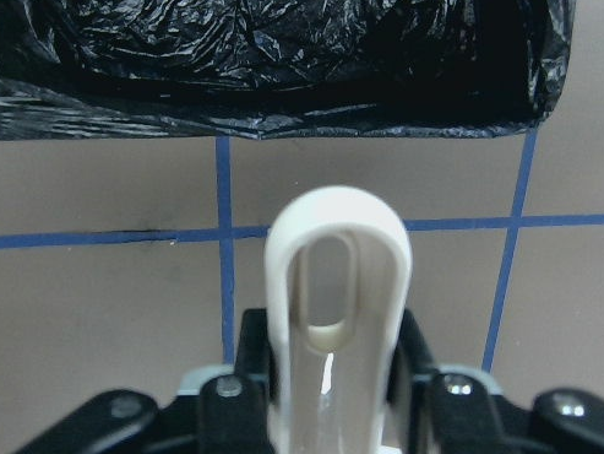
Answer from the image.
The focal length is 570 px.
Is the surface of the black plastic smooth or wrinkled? Wrinkled
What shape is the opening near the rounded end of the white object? Oval
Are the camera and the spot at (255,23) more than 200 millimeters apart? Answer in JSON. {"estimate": true}
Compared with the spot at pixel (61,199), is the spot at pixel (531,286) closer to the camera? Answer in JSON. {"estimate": false}
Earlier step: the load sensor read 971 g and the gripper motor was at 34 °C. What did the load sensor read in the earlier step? 971 g
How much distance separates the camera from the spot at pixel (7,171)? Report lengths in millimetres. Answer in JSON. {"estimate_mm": 384}
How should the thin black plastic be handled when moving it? Gently, to avoid tearing it
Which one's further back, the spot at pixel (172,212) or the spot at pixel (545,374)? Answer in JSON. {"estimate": "spot at pixel (545,374)"}
